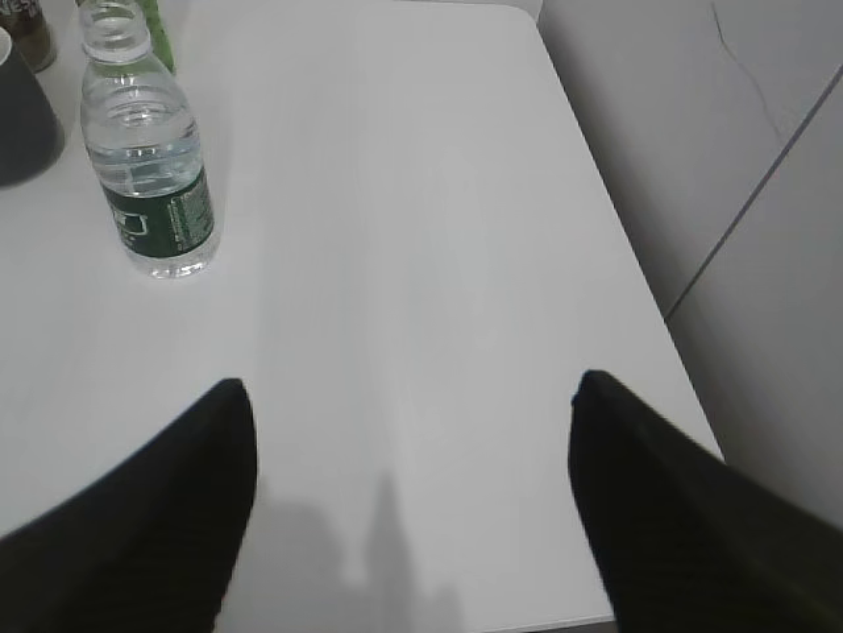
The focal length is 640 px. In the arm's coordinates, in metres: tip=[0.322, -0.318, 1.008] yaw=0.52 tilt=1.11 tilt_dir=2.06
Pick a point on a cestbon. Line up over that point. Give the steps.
Cestbon: pixel (144, 172)
Spot straight below the gripper: below the image
Error right in the image ~ -0.134 m
Error up in the image ~ 0.215 m
Image right, in the arm's axes = (cos(yaw), sin(yaw)) = (cos(0.52), sin(0.52)) = (0.868, 0.497)
Image up, in the arm's axes = (-sin(yaw), cos(yaw)) = (-0.497, 0.868)
Move = error right * image right + error up * image up = -0.134 * (0.868, 0.497) + 0.215 * (-0.497, 0.868) = (-0.223, 0.120) m
Target = tip + move = (0.322, -0.318) + (-0.223, 0.120) = (0.099, -0.198) m
Length of the move = sqrt((-0.223)**2 + 0.120**2) = 0.253 m
Lined up before the move (within 0.02 m)? 0.253 >= 0.02, so no
